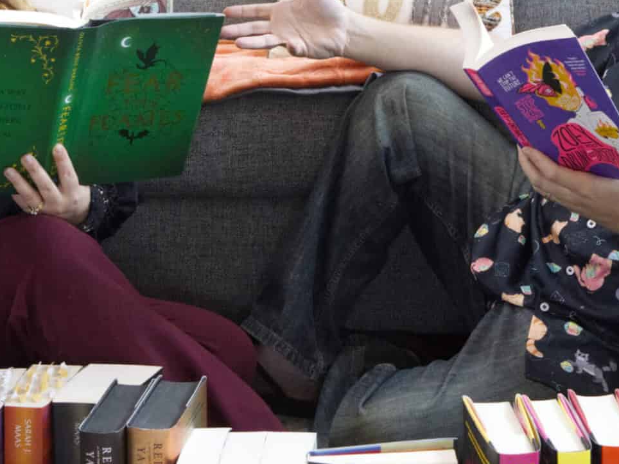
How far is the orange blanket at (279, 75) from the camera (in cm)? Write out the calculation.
Edge pixels: (205, 88), (375, 71)
Real span: about 26.6 cm
Span in pixels = sqrt((375 - 205)^2 + (88 - 71)^2) = 171 px
Focal length: about 1150 px
Distance from the camera = focal length * real span / span in pixels = 1150 * 26.6 / 171 = 178.9 cm
